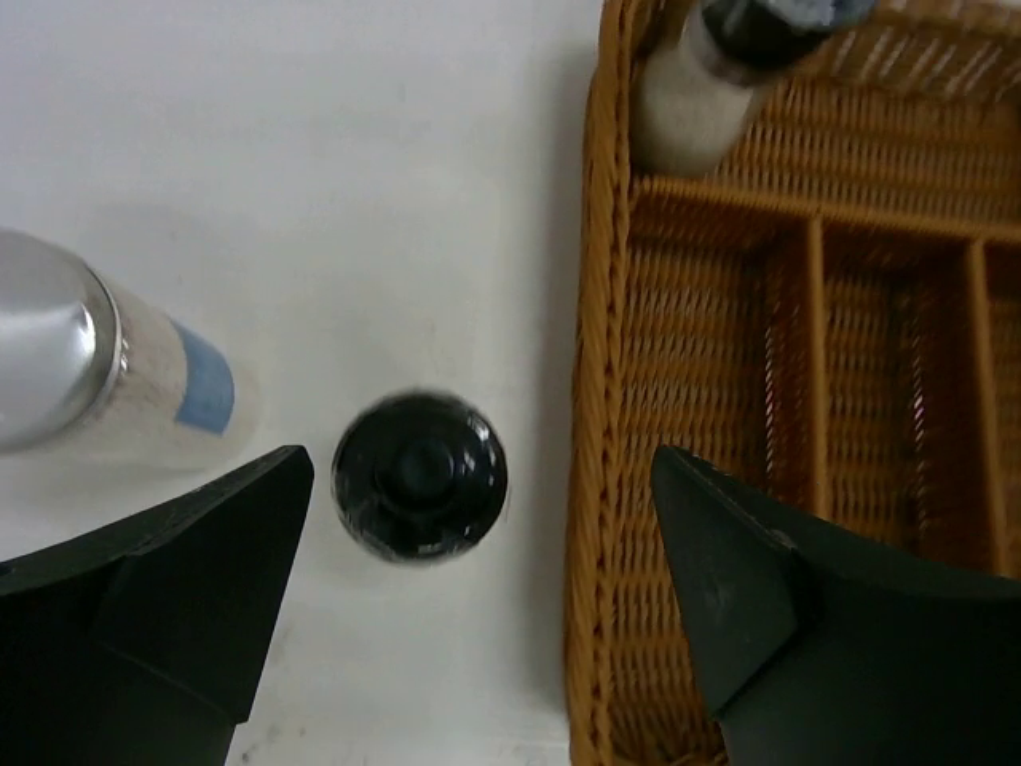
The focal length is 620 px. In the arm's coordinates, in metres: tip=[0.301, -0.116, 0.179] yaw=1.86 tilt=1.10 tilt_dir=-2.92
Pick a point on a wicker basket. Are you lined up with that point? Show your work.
Wicker basket: pixel (800, 318)
Where the gripper would land if lowered vertically: (462, 477)
Offset right in the picture ≈ 0.164 m
Offset up in the picture ≈ 0.081 m
Picture right, in the arm's axes = (cos(yaw), sin(yaw)) = (cos(1.86), sin(1.86)) = (-0.285, 0.958)
Picture up, in the arm's axes = (-sin(yaw), cos(yaw)) = (-0.958, -0.285)
Move = offset right * picture right + offset up * picture up = 0.164 * (-0.285, 0.958) + 0.081 * (-0.958, -0.285) = (-0.124, 0.134) m
Target = tip + move = (0.301, -0.116) + (-0.124, 0.134) = (0.177, 0.018) m
Length of the move = sqrt((-0.124)^2 + 0.134^2) = 0.183 m
Lined up (within 0.02 m)? 0.183 >= 0.02, so no
